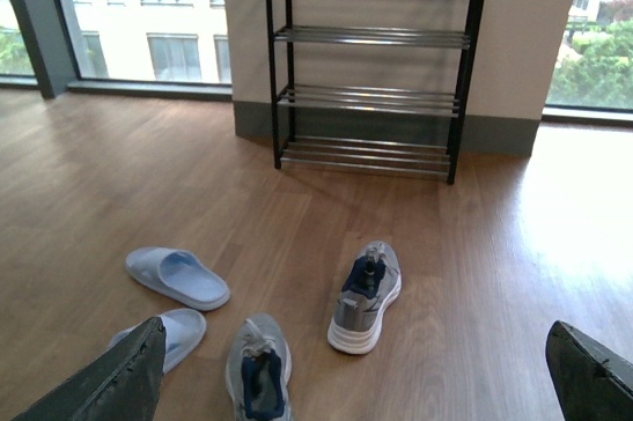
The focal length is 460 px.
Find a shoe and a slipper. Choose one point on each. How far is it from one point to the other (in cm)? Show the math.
Shoe: at (260, 363), depth ~ 56.7 cm
Slipper: at (173, 273), depth ~ 84.2 cm
Difference in the image plane ~ 21.3 cm
Depth difference = 84.2 - 56.7 = 27.5 cm
Total distance = sqrt(difference in the image plane**2 + depth difference**2) = sqrt(21.3**2 + 27.5**2) = 34.8 cm
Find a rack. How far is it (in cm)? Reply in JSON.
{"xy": [422, 100], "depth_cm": 132.4}
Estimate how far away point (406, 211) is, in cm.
112.8
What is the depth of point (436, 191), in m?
1.21
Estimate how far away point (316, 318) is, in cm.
81.6
